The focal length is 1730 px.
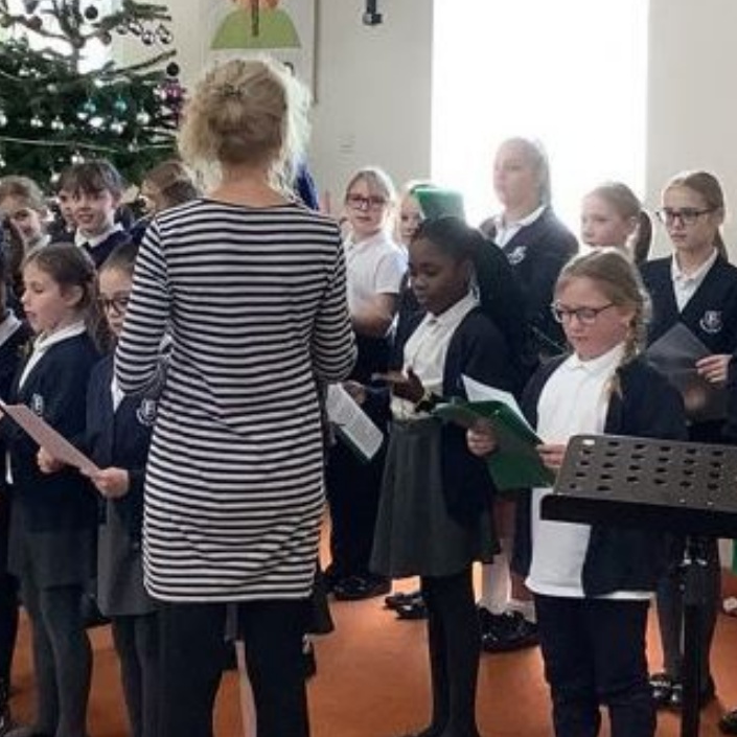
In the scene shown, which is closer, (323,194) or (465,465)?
(465,465)

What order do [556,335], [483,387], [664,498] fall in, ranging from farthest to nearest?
1. [556,335]
2. [483,387]
3. [664,498]

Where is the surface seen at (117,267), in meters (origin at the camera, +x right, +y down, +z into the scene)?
(-0.51, -0.20, 3.46)

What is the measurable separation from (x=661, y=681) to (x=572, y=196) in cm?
248

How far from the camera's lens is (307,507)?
112 inches

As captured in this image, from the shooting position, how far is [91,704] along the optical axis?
4.20 meters

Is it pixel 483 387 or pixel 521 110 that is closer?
pixel 483 387

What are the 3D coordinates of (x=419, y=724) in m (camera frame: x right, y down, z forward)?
(0.12, 0.85, 4.13)

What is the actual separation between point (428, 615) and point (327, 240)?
1374mm

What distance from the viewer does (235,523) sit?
9.12 feet

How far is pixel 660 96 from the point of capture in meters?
5.81

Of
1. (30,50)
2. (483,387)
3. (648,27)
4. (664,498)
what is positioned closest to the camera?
(664,498)

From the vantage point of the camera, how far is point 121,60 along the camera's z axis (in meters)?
8.43

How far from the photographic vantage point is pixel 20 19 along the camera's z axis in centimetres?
712

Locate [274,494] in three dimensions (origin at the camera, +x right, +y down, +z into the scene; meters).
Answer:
(-0.15, 0.20, 2.80)

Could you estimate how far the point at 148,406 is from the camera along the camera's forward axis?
3.20 metres

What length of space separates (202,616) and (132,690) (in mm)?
868

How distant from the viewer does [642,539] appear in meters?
3.37

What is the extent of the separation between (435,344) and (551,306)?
2.35 ft

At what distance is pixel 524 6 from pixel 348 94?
888 mm

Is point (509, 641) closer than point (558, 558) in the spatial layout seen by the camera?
No

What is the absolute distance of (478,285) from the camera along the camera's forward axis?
3.79m

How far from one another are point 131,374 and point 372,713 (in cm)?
169
